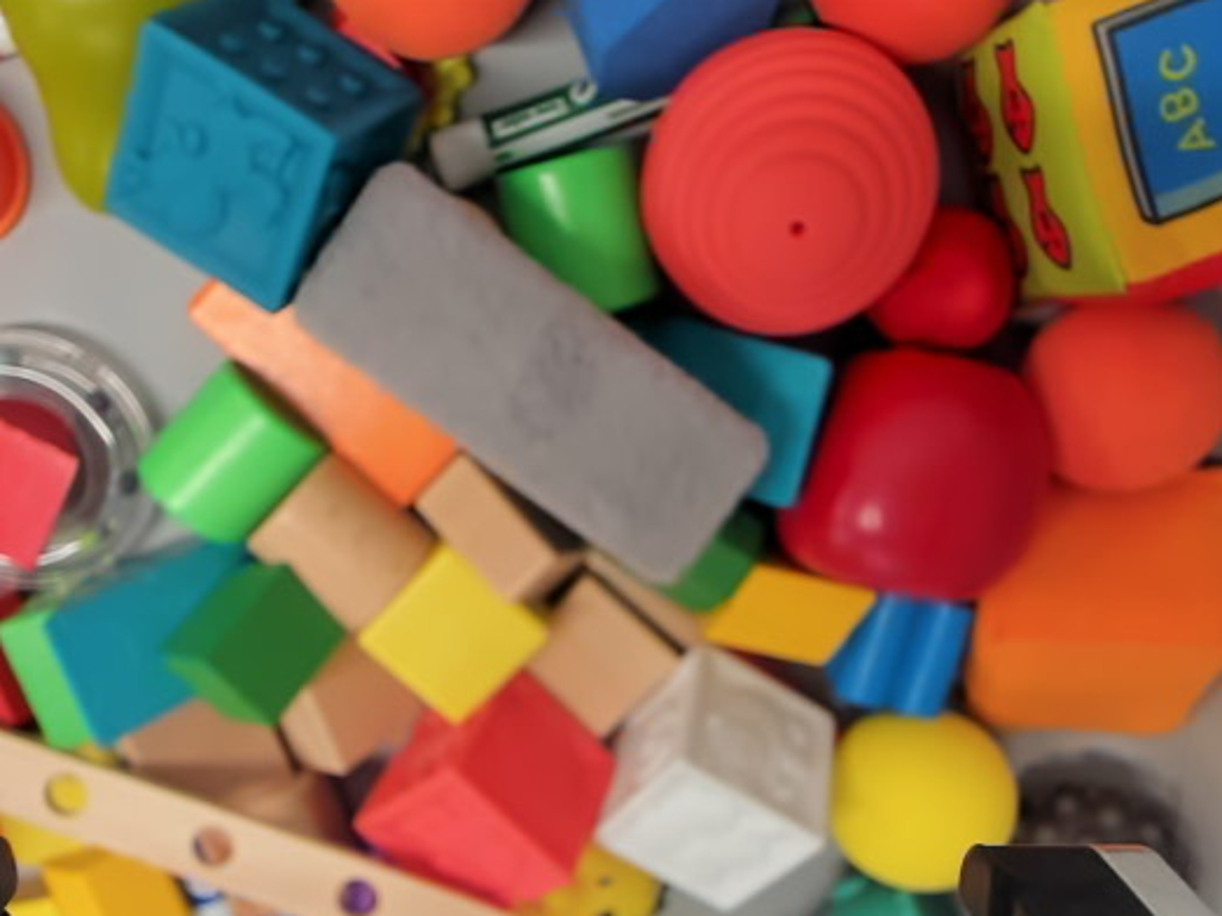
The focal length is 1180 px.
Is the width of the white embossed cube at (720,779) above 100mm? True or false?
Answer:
false
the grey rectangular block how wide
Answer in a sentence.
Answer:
A gripper closing on the grey rectangular block needs an opening of about 51mm.
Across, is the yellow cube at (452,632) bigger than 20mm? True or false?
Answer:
true
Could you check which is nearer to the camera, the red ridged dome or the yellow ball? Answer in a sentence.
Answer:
Out of the red ridged dome and the yellow ball, closest to the camera is the red ridged dome.
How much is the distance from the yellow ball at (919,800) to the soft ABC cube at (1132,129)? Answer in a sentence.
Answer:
The yellow ball and the soft ABC cube at (1132,129) sit about 207mm from each other.
